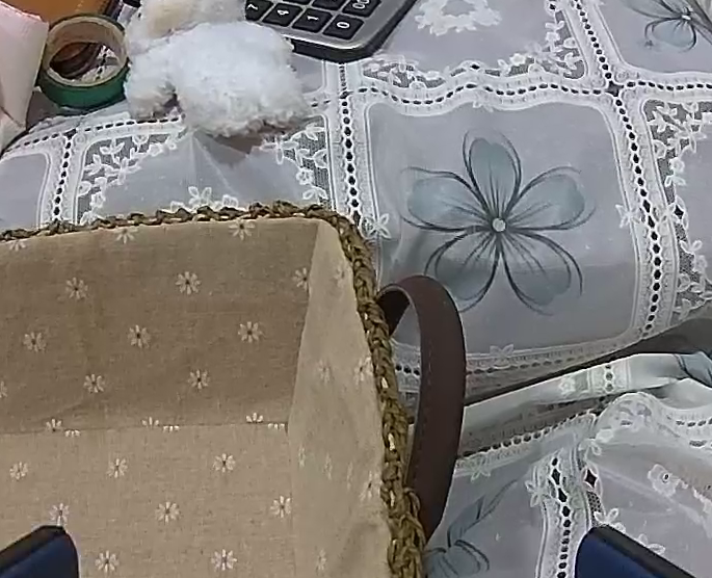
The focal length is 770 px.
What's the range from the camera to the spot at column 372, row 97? From the viewpoint of this photo, the spot at column 372, row 97 is 12.7 inches away.
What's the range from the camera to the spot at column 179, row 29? From the viewpoint of this photo, the spot at column 179, row 29 is 12.9 inches away.
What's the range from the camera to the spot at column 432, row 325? From the viewpoint of this photo, the spot at column 432, row 325 is 8.4 inches away.
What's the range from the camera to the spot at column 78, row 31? From the viewpoint of this photo, the spot at column 78, row 31 is 14.1 inches away.
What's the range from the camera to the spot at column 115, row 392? From the viewpoint of this photo, the spot at column 115, row 392 is 12.8 inches away.
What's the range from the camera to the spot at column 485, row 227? From the viewpoint of this photo, the spot at column 485, row 227 is 11.7 inches away.
